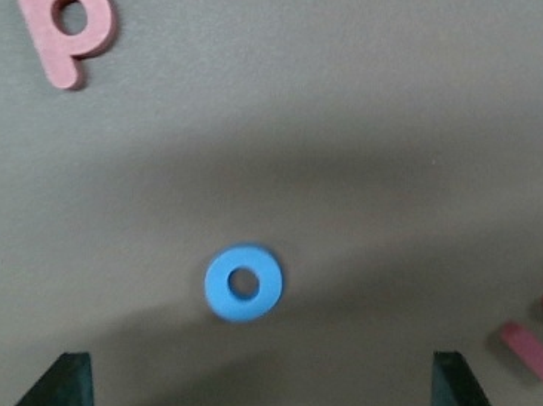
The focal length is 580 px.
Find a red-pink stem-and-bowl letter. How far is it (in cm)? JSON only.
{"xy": [68, 30], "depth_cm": 17.7}
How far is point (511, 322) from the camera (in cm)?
20.5
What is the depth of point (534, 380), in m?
0.208
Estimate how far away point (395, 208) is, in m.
0.196
